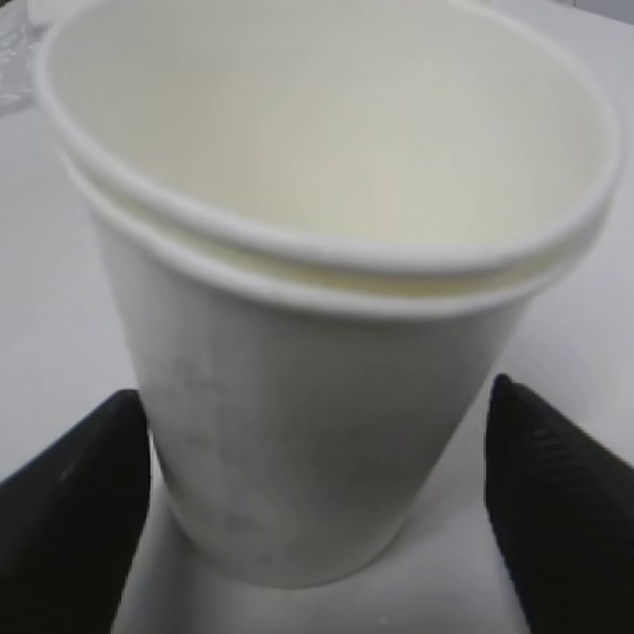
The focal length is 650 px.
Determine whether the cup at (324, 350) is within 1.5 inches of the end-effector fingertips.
no

